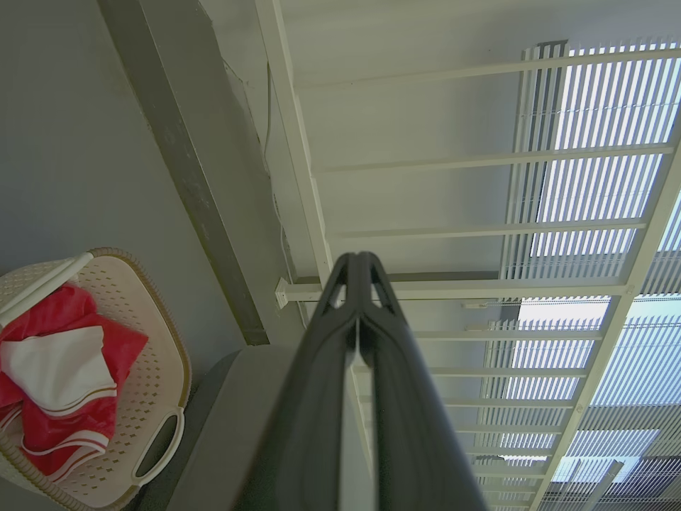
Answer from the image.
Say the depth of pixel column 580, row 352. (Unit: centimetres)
109.6 centimetres

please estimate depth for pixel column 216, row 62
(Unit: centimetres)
76.8 centimetres

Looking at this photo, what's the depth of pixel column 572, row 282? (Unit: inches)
37.1 inches

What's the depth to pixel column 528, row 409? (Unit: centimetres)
125.9 centimetres

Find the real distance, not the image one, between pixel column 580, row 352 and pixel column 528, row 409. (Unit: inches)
12.3 inches

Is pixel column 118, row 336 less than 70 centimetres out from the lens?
yes

